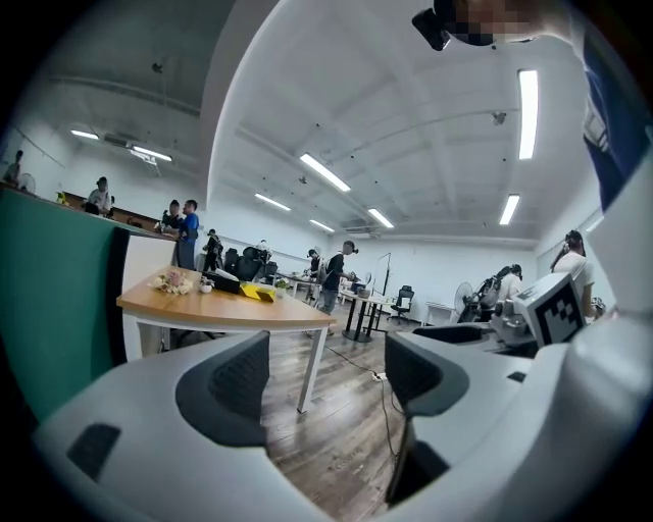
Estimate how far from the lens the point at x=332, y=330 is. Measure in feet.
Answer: 8.5 ft
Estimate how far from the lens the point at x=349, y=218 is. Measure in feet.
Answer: 20.3 ft
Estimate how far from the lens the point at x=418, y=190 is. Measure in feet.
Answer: 12.0 ft
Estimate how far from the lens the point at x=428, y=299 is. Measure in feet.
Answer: 13.9 ft
